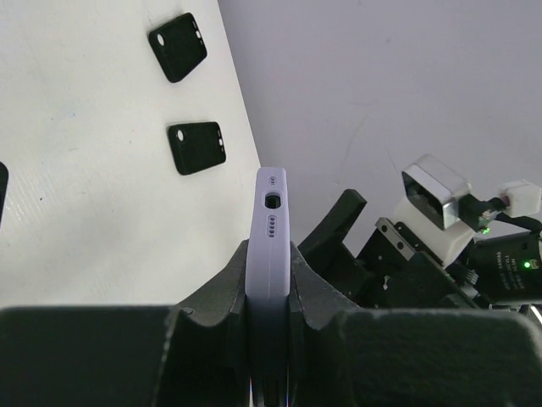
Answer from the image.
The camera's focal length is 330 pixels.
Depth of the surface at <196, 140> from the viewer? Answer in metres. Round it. Estimated at 0.53 m.
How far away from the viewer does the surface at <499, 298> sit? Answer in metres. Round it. Maybe 0.26 m.
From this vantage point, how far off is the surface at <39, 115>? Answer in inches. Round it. It's 12 in away.
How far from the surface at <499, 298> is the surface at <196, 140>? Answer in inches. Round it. Around 17 in, point to point.
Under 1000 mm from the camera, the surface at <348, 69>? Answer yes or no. yes
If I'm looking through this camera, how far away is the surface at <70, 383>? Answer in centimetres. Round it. 3 cm from the camera.
